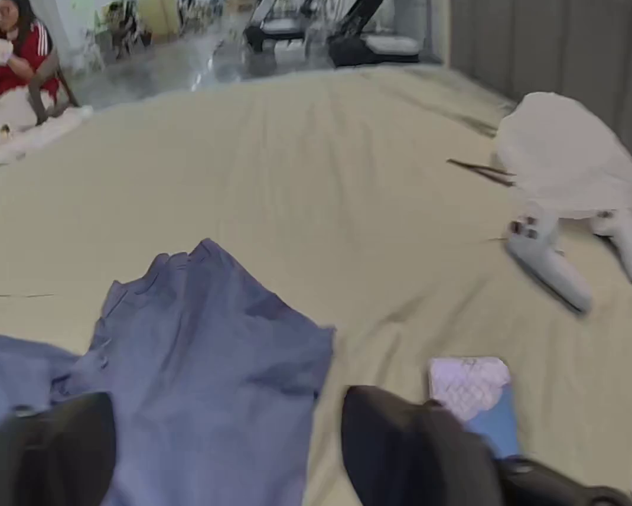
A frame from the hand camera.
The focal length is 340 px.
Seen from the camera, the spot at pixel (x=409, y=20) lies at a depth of 314.1 centimetres.
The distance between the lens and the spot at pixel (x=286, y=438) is 21.2 centimetres.
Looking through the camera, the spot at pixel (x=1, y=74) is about 91.7 centimetres away.
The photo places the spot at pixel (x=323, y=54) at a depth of 316.3 centimetres.
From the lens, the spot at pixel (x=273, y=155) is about 51.0 centimetres away.
